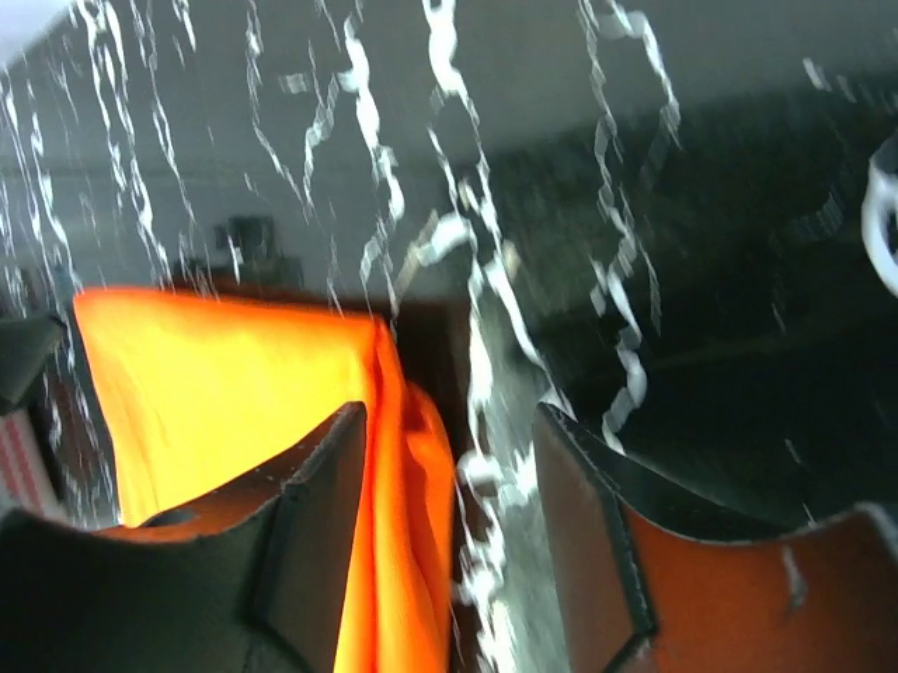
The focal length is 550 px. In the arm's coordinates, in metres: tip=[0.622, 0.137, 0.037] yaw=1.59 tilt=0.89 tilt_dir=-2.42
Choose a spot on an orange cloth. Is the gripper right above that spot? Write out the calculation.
Orange cloth: at (211, 384)
Spot straight below the gripper: (493, 393)
Offset right in the image ≈ -0.120 m
Offset up in the image ≈ -0.015 m
Image right, in the arm's axes = (cos(yaw), sin(yaw)) = (cos(1.59), sin(1.59)) = (-0.019, 1.000)
Image up, in the arm's axes = (-sin(yaw), cos(yaw)) = (-1.000, -0.019)
Move = offset right * image right + offset up * image up = -0.120 * (-0.019, 1.000) + (-0.015) * (-1.000, -0.019) = (0.017, -0.120) m
Target = tip + move = (0.622, 0.137) + (0.017, -0.120) = (0.639, 0.017) m
Length of the move = sqrt(0.017^2 + (-0.120)^2) = 0.121 m
Lined up (within 0.02 m)? 0.121 >= 0.02, so no
